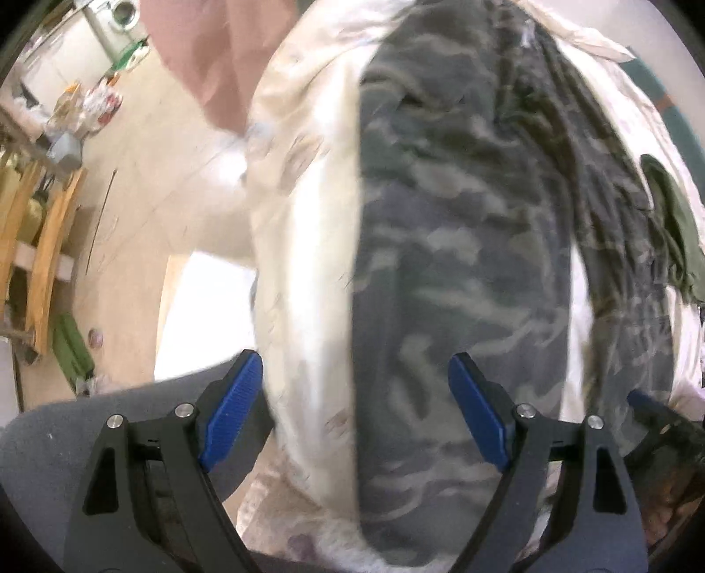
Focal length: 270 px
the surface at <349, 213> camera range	7.6 inches.
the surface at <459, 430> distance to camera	6.6 inches.
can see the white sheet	Yes.
